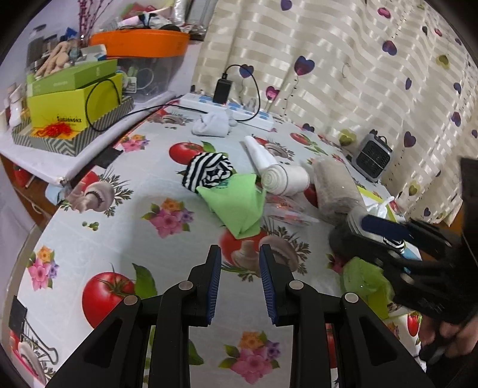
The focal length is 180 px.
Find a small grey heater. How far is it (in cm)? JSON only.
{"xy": [372, 158], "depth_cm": 44.9}
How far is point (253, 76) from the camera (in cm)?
45.7
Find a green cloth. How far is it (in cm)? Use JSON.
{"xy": [236, 200], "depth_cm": 23.6}
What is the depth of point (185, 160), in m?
0.280
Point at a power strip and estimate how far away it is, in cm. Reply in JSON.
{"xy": [196, 101], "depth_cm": 41.4}
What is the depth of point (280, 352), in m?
0.133
